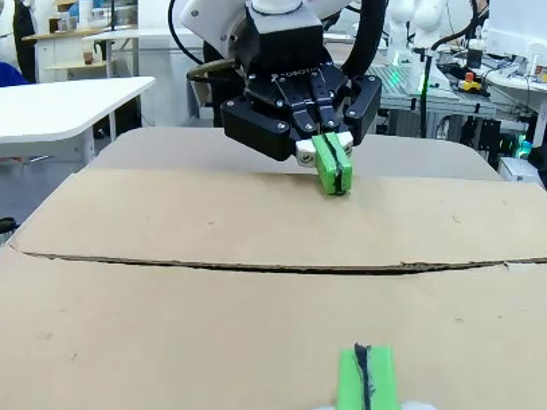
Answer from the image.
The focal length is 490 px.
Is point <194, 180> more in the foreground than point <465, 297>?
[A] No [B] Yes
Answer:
A
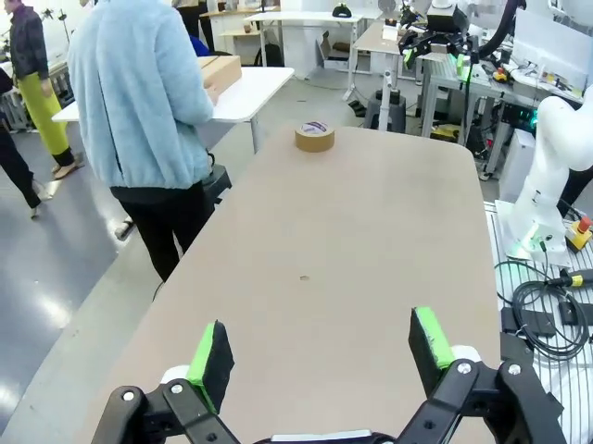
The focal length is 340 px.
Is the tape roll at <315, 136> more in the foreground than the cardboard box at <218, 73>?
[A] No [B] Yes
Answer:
B
